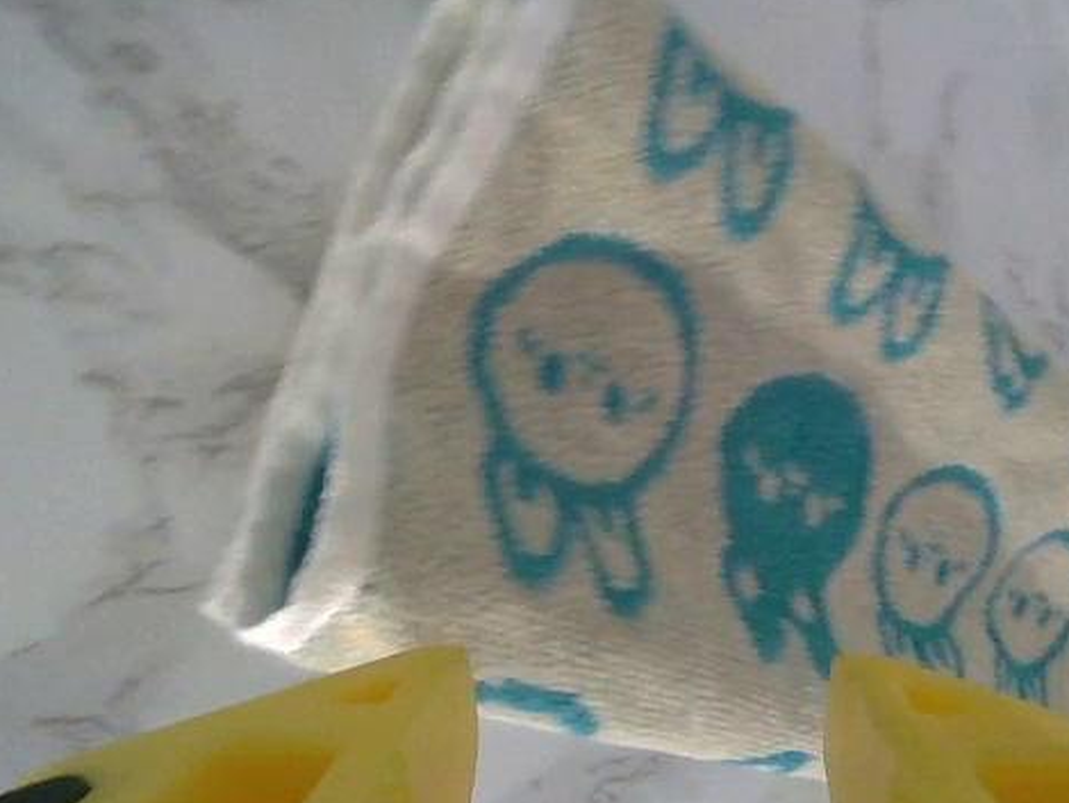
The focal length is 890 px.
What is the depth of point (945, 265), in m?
0.205
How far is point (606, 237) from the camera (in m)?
0.147
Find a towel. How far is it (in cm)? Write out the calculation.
Location: (694, 401)
Edges: (614, 743), (829, 145)
Size in pixels = sqrt((829 - 614)**2 + (743 - 145)**2) = 635 px
True size ~ 11.9 cm
Depth = focal length * true size / size in pixels = 890 * 11.9 / 635 = 16.7 cm
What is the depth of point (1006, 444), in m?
0.231
